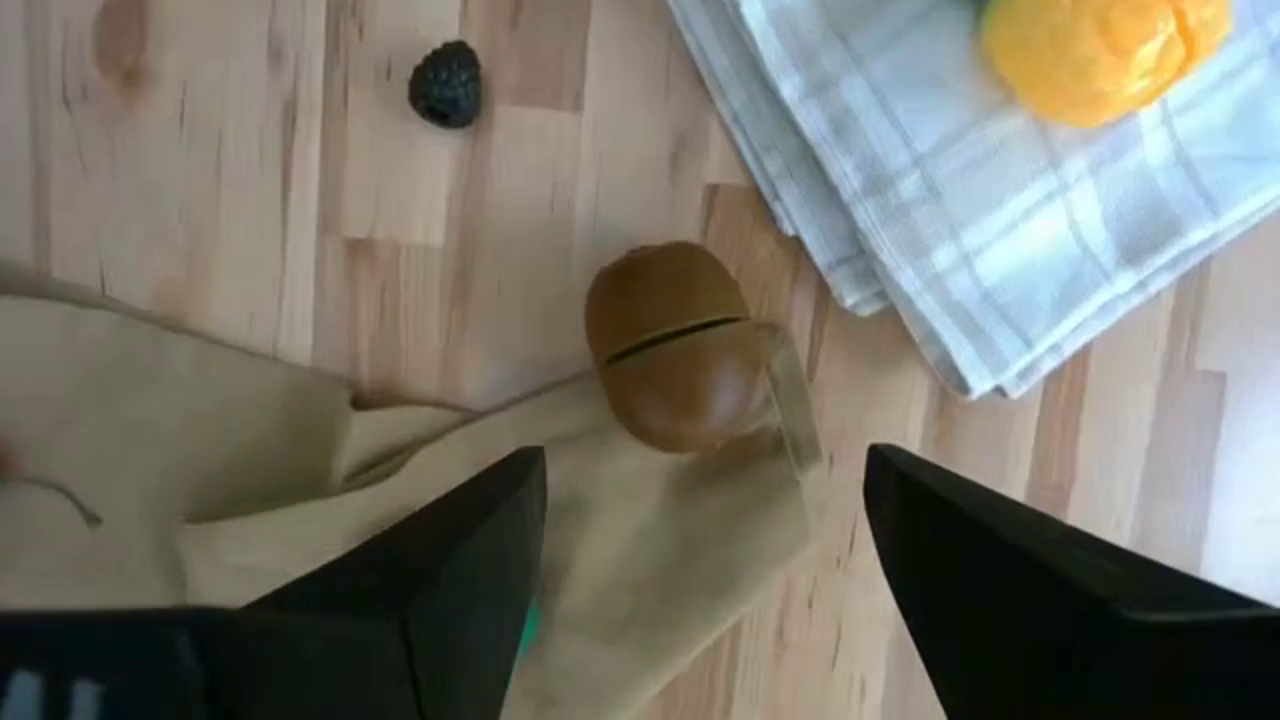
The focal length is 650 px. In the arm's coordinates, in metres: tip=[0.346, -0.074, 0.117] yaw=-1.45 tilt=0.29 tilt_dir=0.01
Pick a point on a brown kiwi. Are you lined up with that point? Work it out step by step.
Brown kiwi: pixel (677, 371)
Going straight down, the gripper lands at: (681, 405)
Error right in the picture ≈ -0.002 m
Error up in the picture ≈ 0.010 m
Picture right, in the arm's axes = (cos(yaw), sin(yaw)) = (cos(-1.45), sin(-1.45)) = (0.121, -0.993)
Picture up, in the arm's axes = (-sin(yaw), cos(yaw)) = (0.993, 0.121)
Move = error right · picture right + error up · picture up = -0.002 · (0.121, -0.993) + 0.010 · (0.993, 0.121) = (0.010, 0.003) m
Target = tip + move = (0.346, -0.074) + (0.010, 0.003) = (0.356, -0.071) m
Distance to move = √(0.010² + 0.003²) = 0.010 m
Lined up (within 0.02 m)? 0.010 < 0.02, so yes
